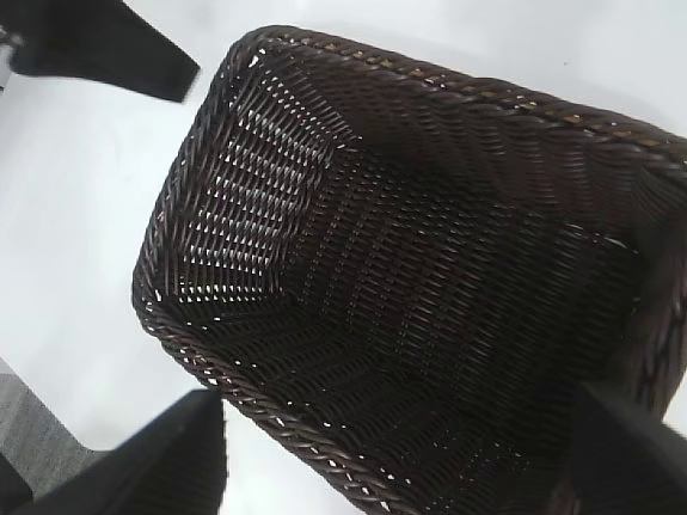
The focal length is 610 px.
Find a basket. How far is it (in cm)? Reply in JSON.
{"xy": [399, 250], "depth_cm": 38.5}
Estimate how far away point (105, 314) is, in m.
0.511
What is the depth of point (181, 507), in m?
0.094
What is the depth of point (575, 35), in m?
0.382
